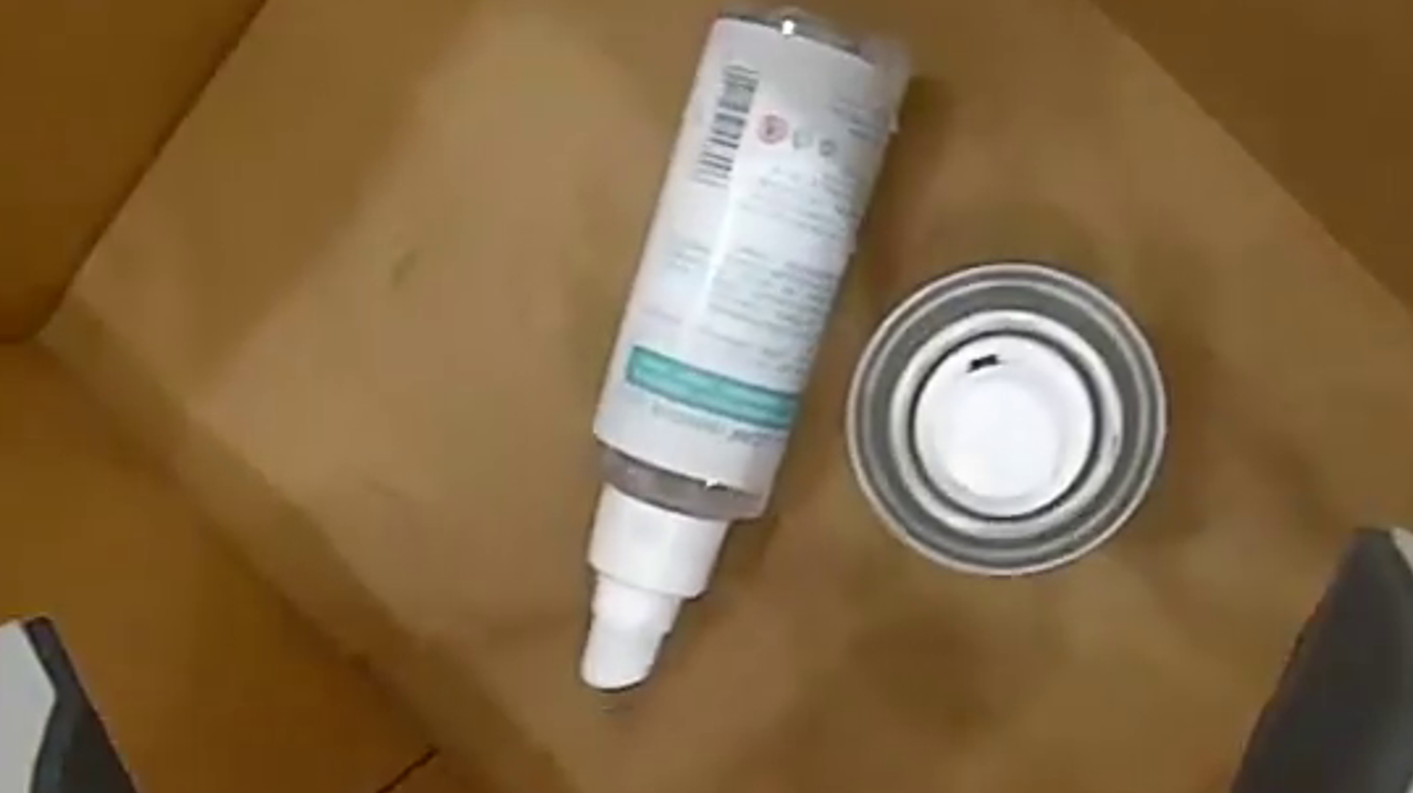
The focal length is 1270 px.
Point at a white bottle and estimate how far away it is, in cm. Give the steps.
Position in the image: (786, 124)
Edges: (599, 687), (820, 24)
Apparent size = sqrt((820 - 599)^2 + (687 - 24)^2) = 699 px
Real size: about 14.4 cm
Distance = focal length * real size / apparent size = 1270 * 14.4 / 699 = 26.2 cm
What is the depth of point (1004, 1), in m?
0.26
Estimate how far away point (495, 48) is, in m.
0.28
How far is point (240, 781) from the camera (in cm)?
25.3
